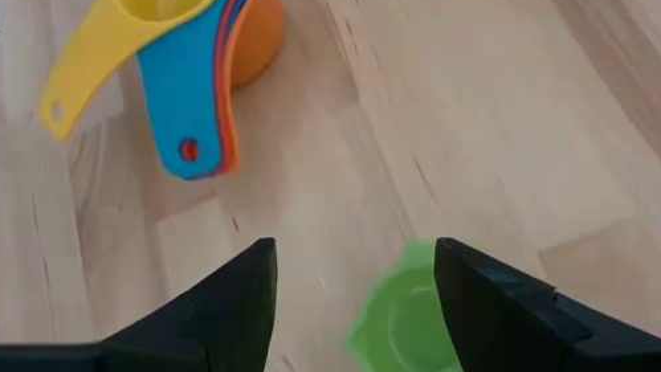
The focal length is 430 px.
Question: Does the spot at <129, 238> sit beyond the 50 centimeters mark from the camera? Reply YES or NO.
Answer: NO.

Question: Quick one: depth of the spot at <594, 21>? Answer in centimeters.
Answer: 21.4

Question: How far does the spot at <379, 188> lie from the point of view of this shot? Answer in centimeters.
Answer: 21.5

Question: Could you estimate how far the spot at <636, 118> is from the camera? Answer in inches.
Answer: 7.8

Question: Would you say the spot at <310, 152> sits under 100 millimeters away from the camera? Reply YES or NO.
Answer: NO.

